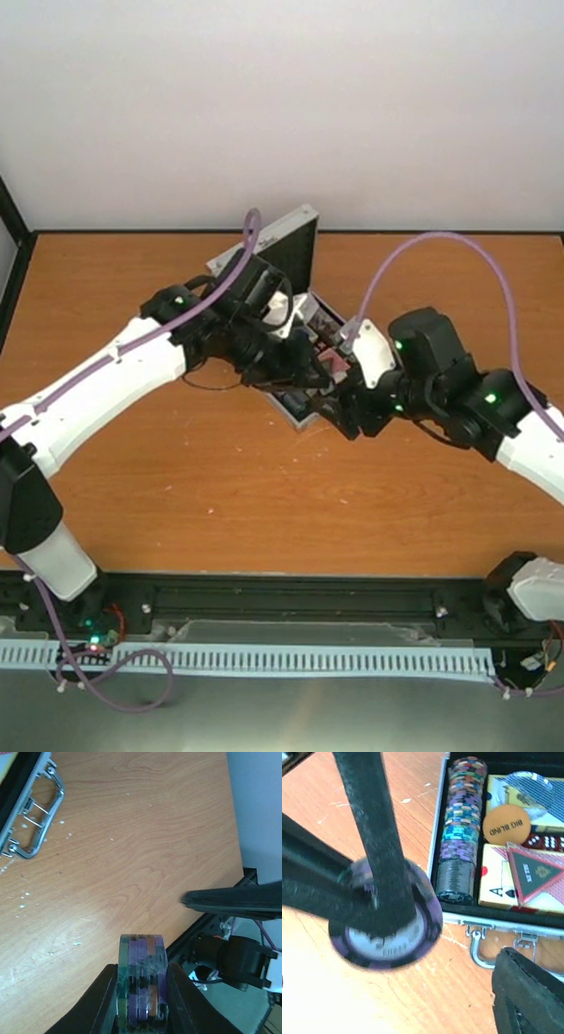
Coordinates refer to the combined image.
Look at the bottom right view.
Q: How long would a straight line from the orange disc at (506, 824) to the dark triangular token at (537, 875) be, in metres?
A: It comes to 0.064m.
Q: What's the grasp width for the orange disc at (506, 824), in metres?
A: Roughly 0.049m.
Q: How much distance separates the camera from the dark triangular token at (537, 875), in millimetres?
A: The depth is 288mm.
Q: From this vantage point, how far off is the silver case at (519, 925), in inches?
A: Estimated at 10.7in.
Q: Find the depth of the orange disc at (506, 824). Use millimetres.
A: That's 314mm.
